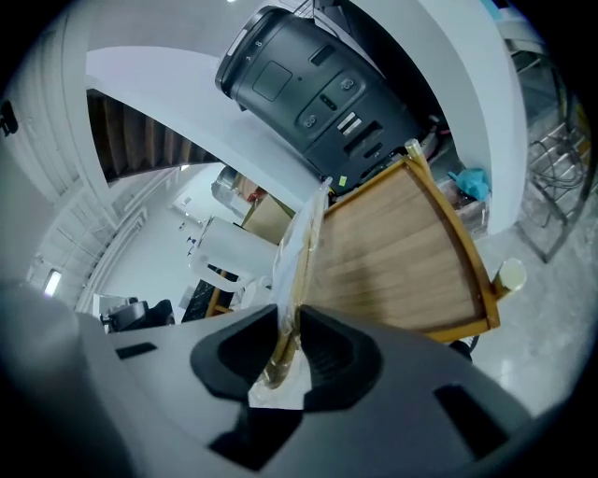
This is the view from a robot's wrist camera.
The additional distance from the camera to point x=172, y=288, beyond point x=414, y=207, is 202.3 centimetres.
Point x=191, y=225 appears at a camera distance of 285.5 centimetres.
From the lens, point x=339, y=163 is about 65.2 centimetres away.
